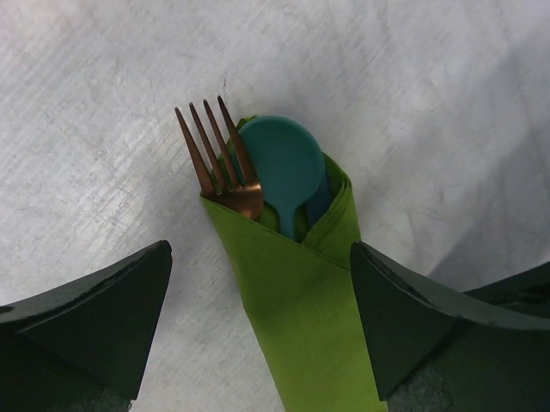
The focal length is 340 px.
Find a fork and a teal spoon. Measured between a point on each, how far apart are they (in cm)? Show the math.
Fork: at (243, 199), depth ≈ 15.5 cm
Teal spoon: at (285, 154), depth ≈ 15.0 cm
Difference across the image ≈ 2.8 cm
Depth difference = 15.5 - 15.0 = 0.5 cm
Total distance = √(difference across the image² + depth difference²) = √(2.8² + 0.5²) = 2.8 cm
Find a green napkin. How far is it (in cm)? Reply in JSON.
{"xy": [295, 285], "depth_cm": 16.0}
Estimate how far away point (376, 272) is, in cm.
11.4
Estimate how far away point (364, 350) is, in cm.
17.4
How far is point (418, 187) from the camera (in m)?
0.177
